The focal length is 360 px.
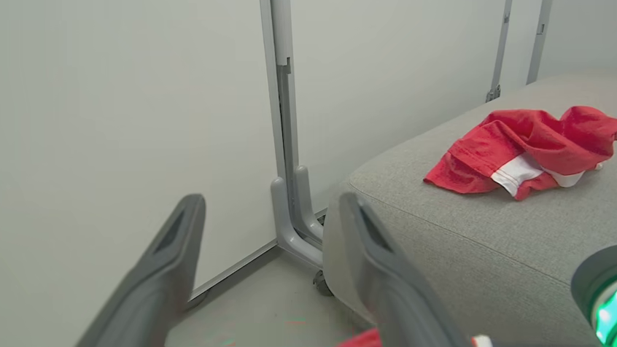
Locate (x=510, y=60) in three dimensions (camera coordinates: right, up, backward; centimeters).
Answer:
(81.5, 45.5, -148.7)

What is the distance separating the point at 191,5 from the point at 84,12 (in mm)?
168

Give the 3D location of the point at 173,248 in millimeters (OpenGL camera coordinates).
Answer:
(-32, -18, -83)

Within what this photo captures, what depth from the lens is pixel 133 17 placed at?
1.703 feet

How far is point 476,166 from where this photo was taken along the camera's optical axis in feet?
1.588

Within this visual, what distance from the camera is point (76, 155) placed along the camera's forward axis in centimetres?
51.3

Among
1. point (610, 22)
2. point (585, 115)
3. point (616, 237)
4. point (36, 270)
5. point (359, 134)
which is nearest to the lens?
point (616, 237)

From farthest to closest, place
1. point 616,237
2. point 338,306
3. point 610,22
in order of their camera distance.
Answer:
point 610,22 → point 338,306 → point 616,237

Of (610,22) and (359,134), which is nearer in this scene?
(359,134)

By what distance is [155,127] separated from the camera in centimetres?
59.0

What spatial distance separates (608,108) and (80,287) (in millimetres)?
1030

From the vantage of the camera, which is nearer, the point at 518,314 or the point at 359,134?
the point at 518,314

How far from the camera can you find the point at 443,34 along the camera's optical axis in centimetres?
115.7

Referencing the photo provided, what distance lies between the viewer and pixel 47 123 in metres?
0.475

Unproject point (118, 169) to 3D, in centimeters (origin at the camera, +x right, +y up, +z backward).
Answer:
(-31.2, 0.7, -56.5)

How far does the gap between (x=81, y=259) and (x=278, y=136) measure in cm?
45.2

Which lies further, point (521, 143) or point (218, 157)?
point (218, 157)

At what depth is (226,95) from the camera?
2.213 feet

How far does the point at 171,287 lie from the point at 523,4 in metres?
1.665

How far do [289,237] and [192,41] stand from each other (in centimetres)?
50.8

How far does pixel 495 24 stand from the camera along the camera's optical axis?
1.387m

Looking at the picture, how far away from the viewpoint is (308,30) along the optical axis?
2.527 feet

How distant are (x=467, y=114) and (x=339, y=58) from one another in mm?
313
